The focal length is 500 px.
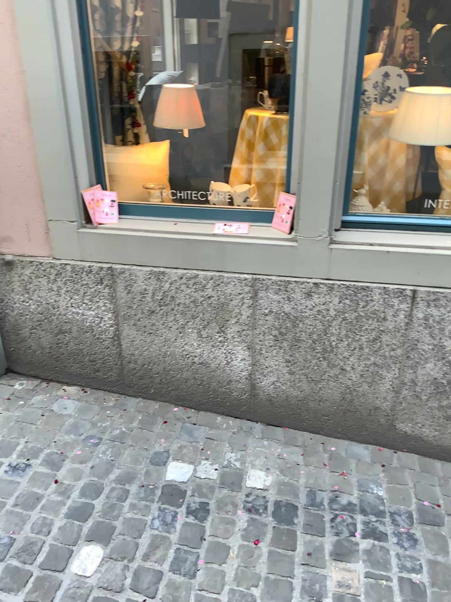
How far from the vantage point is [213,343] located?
2.20 m

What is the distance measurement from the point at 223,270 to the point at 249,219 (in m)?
0.25

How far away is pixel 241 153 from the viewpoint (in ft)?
7.89

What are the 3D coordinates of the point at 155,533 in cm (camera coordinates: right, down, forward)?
(-24, 84, 175)

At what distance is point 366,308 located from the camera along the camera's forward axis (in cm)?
199

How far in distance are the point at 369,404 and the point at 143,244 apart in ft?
3.89

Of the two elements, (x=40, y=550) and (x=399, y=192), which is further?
(x=399, y=192)

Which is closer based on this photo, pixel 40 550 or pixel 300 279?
pixel 40 550

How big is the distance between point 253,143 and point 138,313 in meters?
0.95

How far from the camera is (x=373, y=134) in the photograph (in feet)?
6.92

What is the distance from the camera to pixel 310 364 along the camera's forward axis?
7.02ft

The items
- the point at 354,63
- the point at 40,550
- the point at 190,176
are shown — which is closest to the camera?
the point at 40,550

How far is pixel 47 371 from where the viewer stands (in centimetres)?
245

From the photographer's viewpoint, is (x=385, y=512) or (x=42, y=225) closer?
(x=385, y=512)

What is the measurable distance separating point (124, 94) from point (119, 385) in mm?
1358

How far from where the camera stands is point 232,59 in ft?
10.8

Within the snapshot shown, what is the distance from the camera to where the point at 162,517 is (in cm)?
181

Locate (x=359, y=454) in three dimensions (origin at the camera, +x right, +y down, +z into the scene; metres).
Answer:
(0.59, 0.69, 2.17)

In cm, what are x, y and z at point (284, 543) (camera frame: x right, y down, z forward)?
(21, 87, 175)

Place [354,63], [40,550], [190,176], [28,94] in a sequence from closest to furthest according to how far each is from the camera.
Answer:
[40,550] → [354,63] → [28,94] → [190,176]

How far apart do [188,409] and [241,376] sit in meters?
0.33

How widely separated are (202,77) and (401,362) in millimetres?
2372

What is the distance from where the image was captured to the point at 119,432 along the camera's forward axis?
7.13 ft
